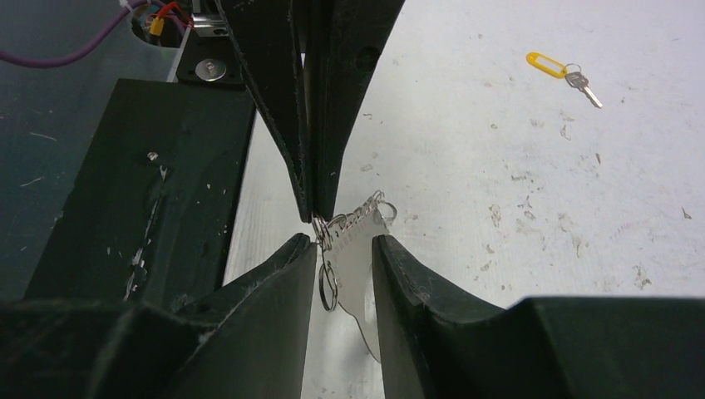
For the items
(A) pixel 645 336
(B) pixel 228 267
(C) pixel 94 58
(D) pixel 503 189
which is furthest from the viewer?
(C) pixel 94 58

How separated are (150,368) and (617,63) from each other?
21.89 inches

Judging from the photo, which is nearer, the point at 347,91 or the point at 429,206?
the point at 347,91

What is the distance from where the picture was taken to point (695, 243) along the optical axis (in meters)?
0.329

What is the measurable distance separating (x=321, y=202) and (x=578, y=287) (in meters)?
0.259

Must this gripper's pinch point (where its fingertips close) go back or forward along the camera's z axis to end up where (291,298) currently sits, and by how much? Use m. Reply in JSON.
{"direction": "back", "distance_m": 0.056}

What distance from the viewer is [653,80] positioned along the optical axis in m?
0.425

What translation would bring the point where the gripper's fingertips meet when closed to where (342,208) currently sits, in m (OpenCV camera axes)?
(-0.003, -0.010, 0.164)

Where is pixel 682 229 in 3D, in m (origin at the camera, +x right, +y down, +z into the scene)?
(0.311, 0.029, 0.334)

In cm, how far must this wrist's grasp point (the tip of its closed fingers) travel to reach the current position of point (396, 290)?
6.2

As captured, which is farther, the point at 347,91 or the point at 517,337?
the point at 347,91

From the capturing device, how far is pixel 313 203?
15.9 cm

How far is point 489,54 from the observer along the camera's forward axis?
0.419 meters

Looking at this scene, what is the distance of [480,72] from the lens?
15.88 inches

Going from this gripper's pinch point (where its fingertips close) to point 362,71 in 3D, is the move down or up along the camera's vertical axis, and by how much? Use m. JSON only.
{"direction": "up", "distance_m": 0.060}

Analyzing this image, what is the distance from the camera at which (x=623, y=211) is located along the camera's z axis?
337 mm

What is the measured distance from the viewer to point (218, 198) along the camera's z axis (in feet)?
1.005

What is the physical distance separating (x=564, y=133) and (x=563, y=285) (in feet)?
0.546

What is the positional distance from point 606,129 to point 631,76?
10.3 cm

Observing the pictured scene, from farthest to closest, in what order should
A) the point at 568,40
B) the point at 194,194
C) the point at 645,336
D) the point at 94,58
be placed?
the point at 568,40, the point at 94,58, the point at 194,194, the point at 645,336

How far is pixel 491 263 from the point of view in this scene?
302mm

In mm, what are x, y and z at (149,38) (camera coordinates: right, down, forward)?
(-212, -169, 377)

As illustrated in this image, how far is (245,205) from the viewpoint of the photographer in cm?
30.6

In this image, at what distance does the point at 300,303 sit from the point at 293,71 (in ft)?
0.235

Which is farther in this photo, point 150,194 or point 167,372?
point 150,194

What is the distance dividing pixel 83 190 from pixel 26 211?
0.140 feet

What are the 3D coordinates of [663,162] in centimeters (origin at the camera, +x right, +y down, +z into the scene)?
(32.5, -3.8, 36.9)
